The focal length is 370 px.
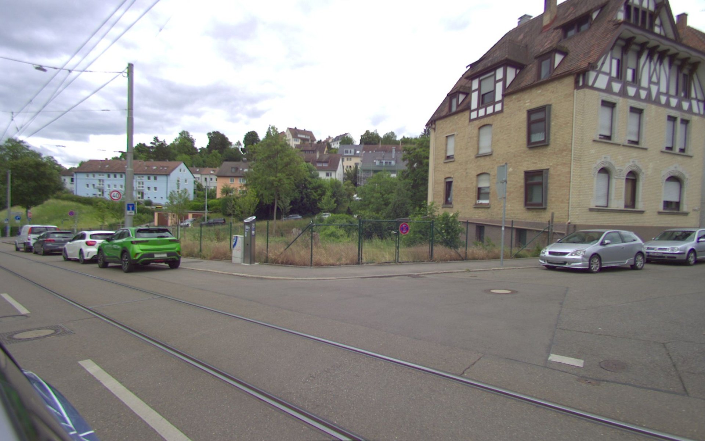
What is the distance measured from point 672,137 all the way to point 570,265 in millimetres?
14303

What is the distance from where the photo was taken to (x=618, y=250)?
40.5 feet

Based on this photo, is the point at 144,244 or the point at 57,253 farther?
the point at 57,253

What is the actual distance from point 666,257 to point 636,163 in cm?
633

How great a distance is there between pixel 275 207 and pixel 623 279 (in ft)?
203

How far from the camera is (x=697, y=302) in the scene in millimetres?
7333

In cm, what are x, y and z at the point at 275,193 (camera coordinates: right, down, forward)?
(-1079, -381, 5543)

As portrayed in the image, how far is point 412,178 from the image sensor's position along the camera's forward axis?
56.2 metres

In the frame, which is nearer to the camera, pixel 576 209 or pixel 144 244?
pixel 144 244

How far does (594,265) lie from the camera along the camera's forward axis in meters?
11.9

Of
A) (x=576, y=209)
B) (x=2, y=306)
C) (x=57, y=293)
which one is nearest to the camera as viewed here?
(x=2, y=306)

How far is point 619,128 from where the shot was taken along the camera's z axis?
1808 cm

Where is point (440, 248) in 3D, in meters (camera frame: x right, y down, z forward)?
(3.94, 1.18, 15.37)

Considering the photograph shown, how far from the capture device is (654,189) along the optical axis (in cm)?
1931

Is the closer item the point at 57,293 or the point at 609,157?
the point at 57,293

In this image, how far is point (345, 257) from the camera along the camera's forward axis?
13.3m

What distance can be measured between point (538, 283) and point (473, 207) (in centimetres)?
1424

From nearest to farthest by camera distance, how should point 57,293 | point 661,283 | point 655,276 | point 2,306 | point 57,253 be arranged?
1. point 2,306
2. point 57,293
3. point 661,283
4. point 655,276
5. point 57,253

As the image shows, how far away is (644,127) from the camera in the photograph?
18819 mm

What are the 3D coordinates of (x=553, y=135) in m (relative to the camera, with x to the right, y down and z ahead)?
(10.37, -4.10, 18.43)

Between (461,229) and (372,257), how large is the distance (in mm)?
5482

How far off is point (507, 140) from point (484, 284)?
46.5 ft

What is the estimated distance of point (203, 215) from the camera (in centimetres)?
7405
